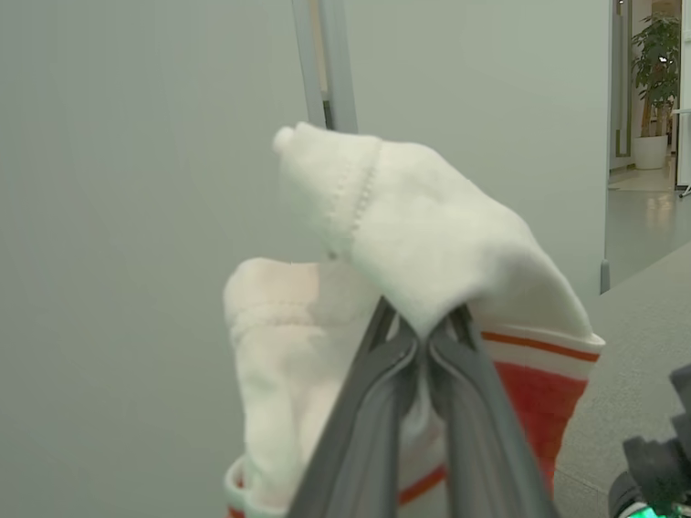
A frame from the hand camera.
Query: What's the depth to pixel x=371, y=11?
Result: 67.9cm
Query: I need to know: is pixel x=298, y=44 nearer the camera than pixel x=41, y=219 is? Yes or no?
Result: no
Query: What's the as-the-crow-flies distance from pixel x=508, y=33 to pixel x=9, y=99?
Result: 82.8cm
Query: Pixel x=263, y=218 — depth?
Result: 63.7cm
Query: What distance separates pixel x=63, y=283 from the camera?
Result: 51.3cm
